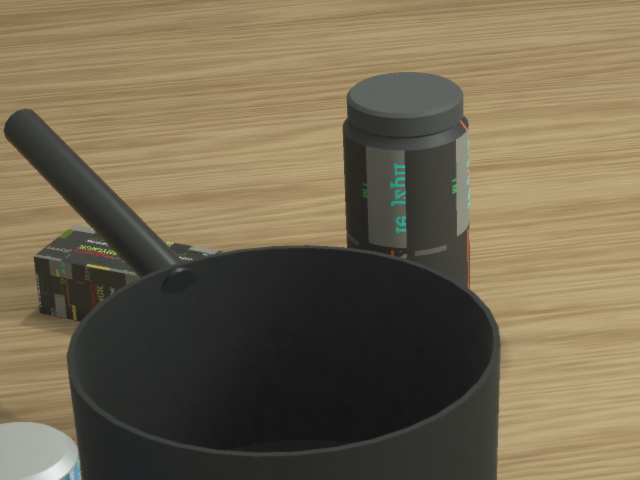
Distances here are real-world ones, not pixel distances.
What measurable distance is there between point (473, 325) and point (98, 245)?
0.31 m

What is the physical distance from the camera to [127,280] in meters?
1.21

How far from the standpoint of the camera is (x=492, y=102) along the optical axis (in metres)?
1.51

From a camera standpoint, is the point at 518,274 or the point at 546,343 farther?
the point at 518,274

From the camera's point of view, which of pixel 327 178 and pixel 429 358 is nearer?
pixel 429 358

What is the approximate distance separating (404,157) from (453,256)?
7.3 cm

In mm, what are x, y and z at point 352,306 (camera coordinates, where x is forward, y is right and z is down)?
(1061, 16, 34)

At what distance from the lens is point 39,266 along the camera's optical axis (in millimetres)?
1231

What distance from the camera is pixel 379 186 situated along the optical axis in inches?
45.66

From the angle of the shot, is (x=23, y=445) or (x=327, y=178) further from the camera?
(x=327, y=178)

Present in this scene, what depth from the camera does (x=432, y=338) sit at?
1.04 metres

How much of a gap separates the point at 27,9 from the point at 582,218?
1.962 feet

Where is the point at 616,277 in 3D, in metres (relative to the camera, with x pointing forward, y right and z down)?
(1.261, 0.179, 0.023)

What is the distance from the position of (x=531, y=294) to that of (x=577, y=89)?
0.33m

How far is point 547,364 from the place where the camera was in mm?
1169

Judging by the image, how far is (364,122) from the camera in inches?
45.37

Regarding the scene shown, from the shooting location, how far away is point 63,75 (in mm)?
1596

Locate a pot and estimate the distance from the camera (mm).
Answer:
(270, 356), 1078 mm
